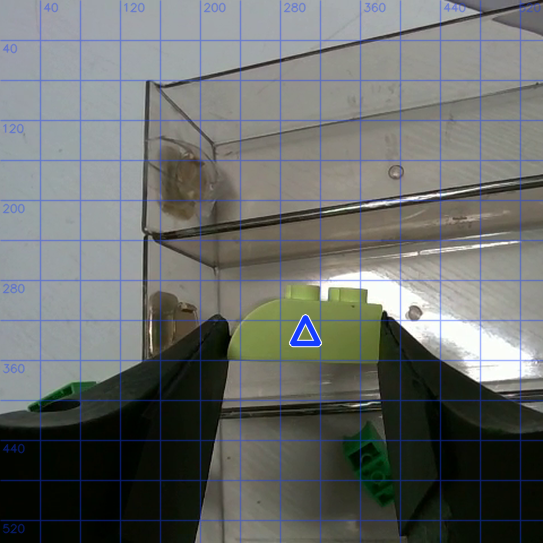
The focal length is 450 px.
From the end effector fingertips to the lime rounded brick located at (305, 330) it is 1.2cm.
